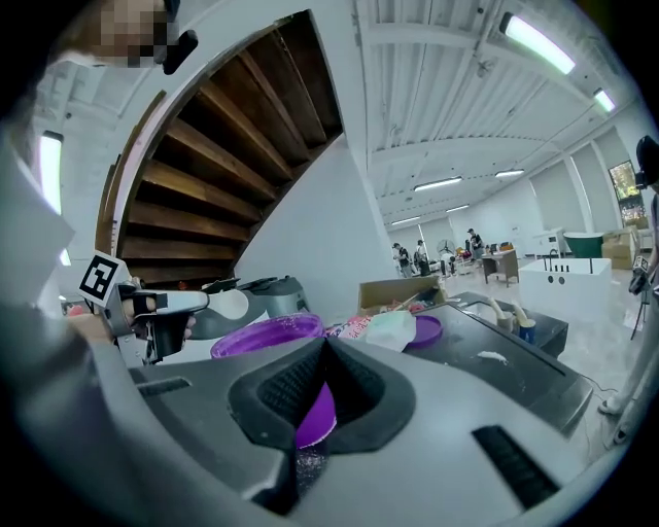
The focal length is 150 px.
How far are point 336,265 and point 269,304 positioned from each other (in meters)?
0.74

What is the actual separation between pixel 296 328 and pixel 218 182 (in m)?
1.34

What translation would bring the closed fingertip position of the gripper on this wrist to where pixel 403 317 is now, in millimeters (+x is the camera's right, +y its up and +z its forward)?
(192, -91, 250)

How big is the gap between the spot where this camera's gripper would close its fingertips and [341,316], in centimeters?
131.8

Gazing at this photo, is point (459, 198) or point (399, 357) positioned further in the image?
point (459, 198)

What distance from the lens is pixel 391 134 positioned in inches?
67.43

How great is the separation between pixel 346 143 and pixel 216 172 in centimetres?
136.1

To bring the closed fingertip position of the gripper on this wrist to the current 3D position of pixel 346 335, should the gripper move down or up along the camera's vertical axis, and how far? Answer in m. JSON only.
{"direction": "down", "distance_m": 0.143}

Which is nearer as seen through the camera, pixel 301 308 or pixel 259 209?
pixel 301 308

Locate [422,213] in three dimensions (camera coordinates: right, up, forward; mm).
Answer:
(2596, 1309, 3853)

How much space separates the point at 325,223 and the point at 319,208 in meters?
0.18

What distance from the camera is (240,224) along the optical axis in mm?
1560

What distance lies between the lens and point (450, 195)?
357.4 centimetres

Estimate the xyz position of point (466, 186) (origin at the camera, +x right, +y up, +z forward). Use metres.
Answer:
(3.907, 2.097, 3.305)

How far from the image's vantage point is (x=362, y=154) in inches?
69.70

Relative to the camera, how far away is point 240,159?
1.04m

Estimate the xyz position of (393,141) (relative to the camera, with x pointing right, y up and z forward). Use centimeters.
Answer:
(95.2, 176.1, 186.8)

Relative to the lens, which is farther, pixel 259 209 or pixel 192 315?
pixel 259 209

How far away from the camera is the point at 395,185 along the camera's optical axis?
3299 mm

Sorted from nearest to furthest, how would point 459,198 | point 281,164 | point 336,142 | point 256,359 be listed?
point 256,359, point 281,164, point 336,142, point 459,198

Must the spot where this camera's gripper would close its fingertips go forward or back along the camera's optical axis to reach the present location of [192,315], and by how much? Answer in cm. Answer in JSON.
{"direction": "forward", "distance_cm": 8.3}

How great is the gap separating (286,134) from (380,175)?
2.25m

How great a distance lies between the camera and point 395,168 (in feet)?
8.45

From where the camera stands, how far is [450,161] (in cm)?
237.3

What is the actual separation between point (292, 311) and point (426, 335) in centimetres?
93.9

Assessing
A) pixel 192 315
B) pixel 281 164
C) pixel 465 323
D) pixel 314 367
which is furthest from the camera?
pixel 281 164

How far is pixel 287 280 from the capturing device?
1.20 meters
